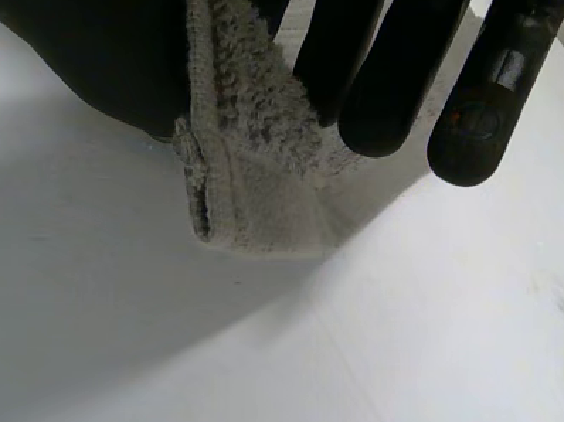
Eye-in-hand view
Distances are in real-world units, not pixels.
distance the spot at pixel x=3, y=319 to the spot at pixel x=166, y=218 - 5.3 centimeters
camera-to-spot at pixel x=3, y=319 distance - 12.7 centimeters
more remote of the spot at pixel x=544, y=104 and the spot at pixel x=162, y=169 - the spot at pixel x=544, y=104
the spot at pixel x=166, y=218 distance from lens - 16.6 centimeters
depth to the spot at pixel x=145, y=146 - 17.2 centimeters
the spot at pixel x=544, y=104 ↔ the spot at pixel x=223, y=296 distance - 37.2 centimeters
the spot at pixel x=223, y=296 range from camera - 16.7 centimeters
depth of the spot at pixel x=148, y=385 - 14.1 centimeters
